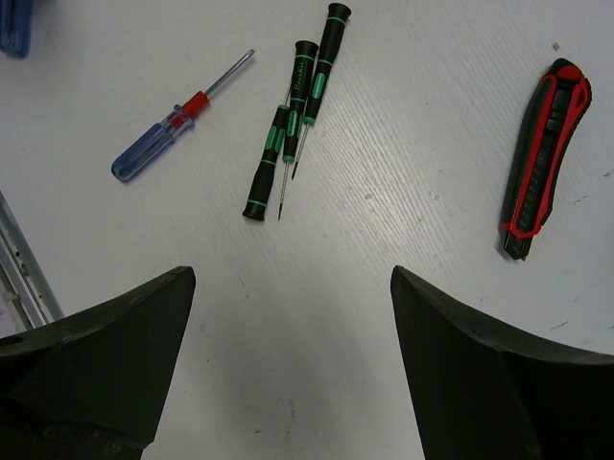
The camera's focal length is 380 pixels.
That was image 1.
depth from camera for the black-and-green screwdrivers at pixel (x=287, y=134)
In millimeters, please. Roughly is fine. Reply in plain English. As far as I can tell, the black-and-green screwdrivers at pixel (x=287, y=134) are 309 millimeters from the camera.
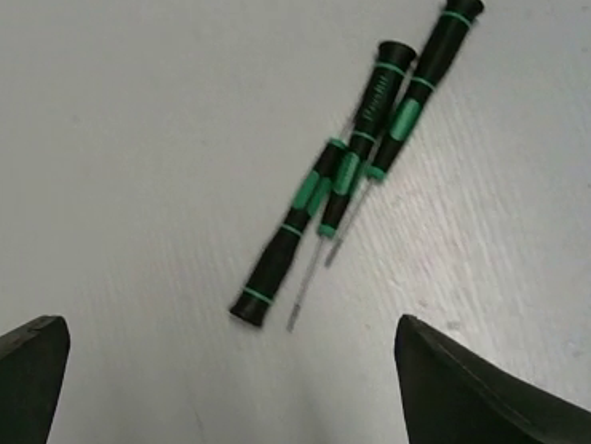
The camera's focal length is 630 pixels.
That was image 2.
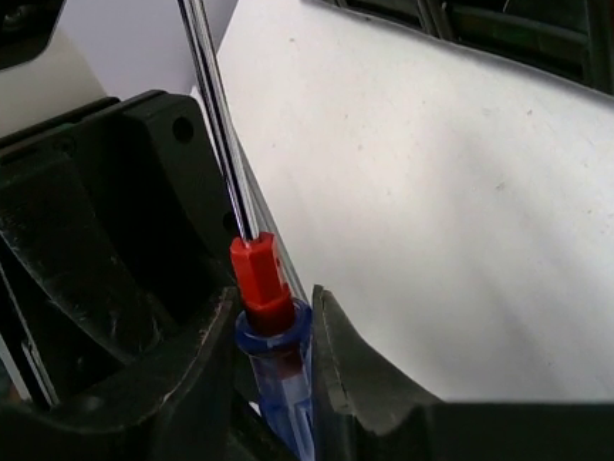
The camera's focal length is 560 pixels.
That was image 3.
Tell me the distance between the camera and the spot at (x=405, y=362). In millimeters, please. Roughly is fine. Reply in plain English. From the lens, the spot at (x=405, y=362) is about 385 millimeters away.
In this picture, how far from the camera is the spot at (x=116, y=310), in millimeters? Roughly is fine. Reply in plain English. The spot at (x=116, y=310) appears at a camera distance of 145 millimeters.
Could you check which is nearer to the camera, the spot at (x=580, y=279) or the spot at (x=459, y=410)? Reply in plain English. Looking at the spot at (x=580, y=279) and the spot at (x=459, y=410), the camera sits closer to the spot at (x=459, y=410).
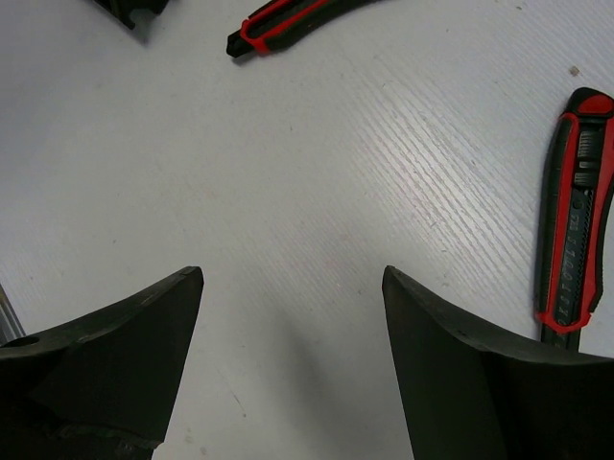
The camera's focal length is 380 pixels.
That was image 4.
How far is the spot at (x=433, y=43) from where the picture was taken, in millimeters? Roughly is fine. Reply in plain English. The spot at (x=433, y=43) sits 258 millimeters from the camera.
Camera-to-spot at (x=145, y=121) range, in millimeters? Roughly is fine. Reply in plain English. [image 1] Along the camera's viewing axis, the spot at (x=145, y=121) is 328 millimeters out.
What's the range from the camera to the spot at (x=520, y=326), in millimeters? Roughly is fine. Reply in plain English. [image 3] The camera depth at the spot at (x=520, y=326) is 312 millimeters.
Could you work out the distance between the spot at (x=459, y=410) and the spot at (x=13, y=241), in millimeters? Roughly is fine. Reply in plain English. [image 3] A string stretched from the spot at (x=459, y=410) to the spot at (x=13, y=241) would measure 125 millimeters.
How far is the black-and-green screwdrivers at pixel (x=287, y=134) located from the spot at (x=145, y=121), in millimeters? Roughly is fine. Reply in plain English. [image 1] The actual distance between the black-and-green screwdrivers at pixel (x=287, y=134) and the spot at (x=145, y=121) is close to 129 millimeters.
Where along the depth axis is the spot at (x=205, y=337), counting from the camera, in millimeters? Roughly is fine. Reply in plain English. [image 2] The depth of the spot at (x=205, y=337) is 300 millimeters.
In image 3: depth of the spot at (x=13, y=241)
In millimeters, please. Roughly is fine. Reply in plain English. The spot at (x=13, y=241) appears at a camera distance of 130 millimeters.
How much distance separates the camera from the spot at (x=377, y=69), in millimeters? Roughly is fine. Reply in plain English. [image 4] Relative to the camera, the spot at (x=377, y=69) sits at a depth of 269 millimeters.
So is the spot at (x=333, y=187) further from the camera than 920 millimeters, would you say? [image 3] Nope.
